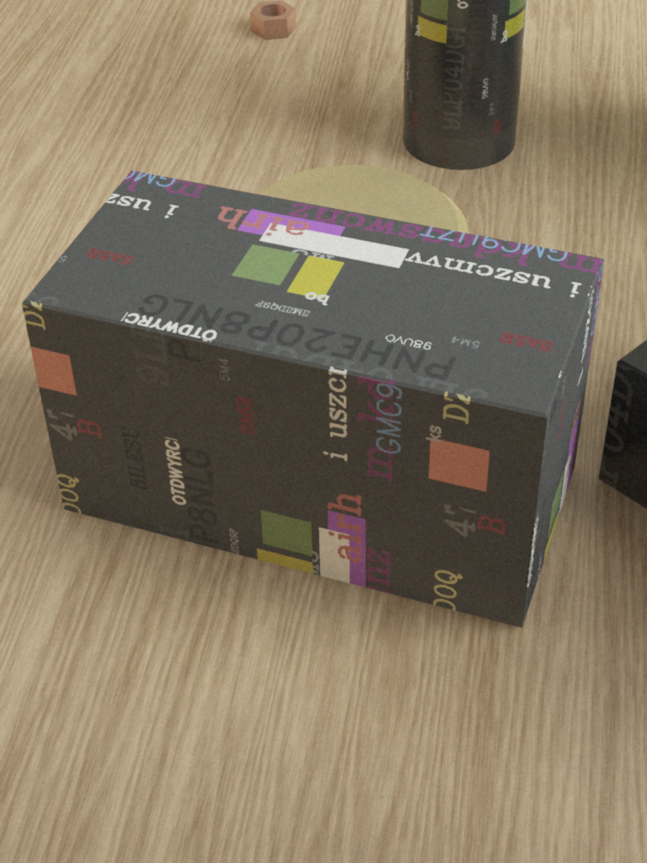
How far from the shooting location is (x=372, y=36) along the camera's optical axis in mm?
682

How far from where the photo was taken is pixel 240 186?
58.9 centimetres

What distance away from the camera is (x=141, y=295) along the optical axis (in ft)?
1.303

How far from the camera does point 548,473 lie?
0.389 metres

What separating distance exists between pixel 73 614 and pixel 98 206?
21.6 cm

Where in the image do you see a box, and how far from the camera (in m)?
[318, 388], 0.379 m

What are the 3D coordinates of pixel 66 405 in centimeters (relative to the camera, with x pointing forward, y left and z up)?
(41.9, 7.6, 0.8)

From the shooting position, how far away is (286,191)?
523 mm

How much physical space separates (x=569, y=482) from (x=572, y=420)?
0.042 metres

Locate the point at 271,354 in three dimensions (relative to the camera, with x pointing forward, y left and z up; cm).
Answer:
(37.7, 1.4, 2.0)

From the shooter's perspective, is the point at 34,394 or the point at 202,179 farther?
the point at 202,179

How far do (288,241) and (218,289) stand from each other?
30mm

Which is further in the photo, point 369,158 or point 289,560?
point 369,158

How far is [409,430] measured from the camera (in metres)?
0.377

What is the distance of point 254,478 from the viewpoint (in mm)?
412

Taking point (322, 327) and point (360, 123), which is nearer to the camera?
point (322, 327)

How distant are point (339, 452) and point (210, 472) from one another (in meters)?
0.045

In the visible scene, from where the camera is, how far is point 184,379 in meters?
0.395
